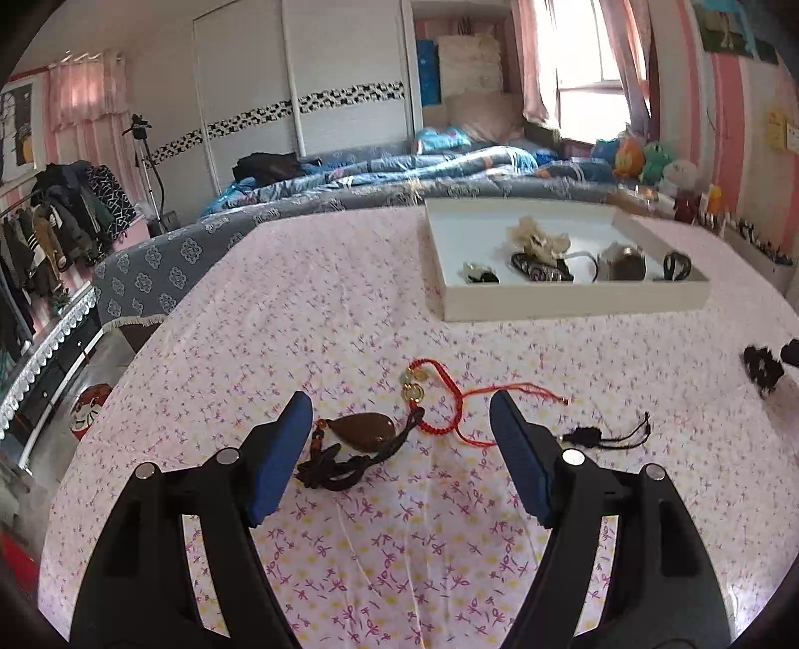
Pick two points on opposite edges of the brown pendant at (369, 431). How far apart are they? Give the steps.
True size ≈ 3.2 cm
Endpoints: (339, 438), (394, 427)
Size in the image = √((394 - 339)² + (438 - 427)²) = 56 px
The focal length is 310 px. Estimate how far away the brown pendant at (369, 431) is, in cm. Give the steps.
Distance = focal length × true size / size in the image = 310 × 3.2 / 56 = 17.7 cm
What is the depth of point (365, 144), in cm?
235.2
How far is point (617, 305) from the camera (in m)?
0.233
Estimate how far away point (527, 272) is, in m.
0.293
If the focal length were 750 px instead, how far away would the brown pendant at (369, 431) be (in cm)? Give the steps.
Distance = focal length × true size / size in the image = 750 × 3.2 / 56 = 42.9 cm
